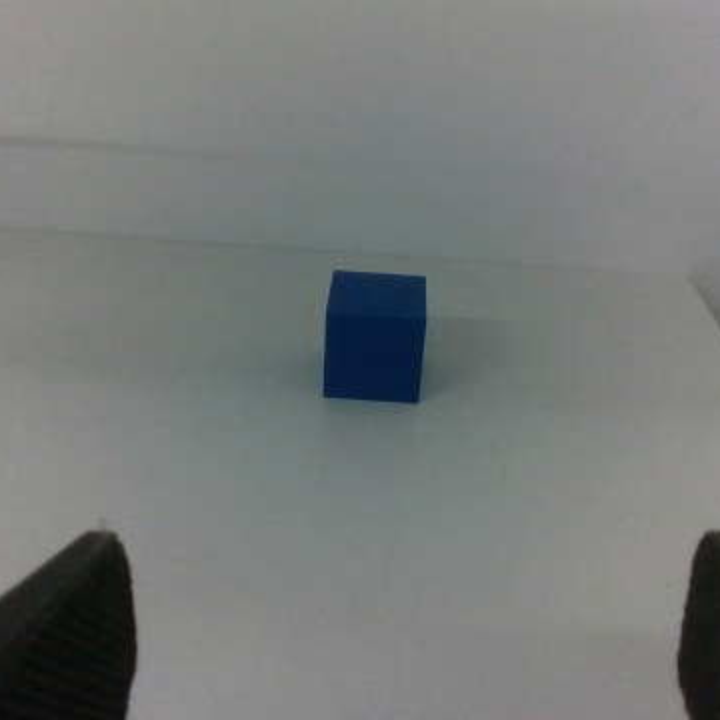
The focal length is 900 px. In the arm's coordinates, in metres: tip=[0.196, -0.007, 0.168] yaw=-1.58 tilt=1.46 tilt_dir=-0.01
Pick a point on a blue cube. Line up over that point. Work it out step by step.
Blue cube: pixel (375, 335)
Going straight down, the gripper lands: below the picture
Gap right in the picture ~ 0.005 m
Gap up in the picture ~ 0.323 m
Picture right, in the arm's axes = (cos(yaw), sin(yaw)) = (cos(-1.58), sin(-1.58)) = (-0.009, -1.000)
Picture up, in the arm's axes = (-sin(yaw), cos(yaw)) = (1.000, -0.009)
Move = gap right * picture right + gap up * picture up = 0.005 * (-0.009, -1.000) + 0.323 * (1.000, -0.009) = (0.323, -0.008) m
Target = tip + move = (0.196, -0.007) + (0.323, -0.008) = (0.519, -0.015) m
Distance to move = sqrt(0.323**2 + (-0.008)**2) = 0.323 m
Already lined up (within 0.02 m)? 0.323 >= 0.02, so no
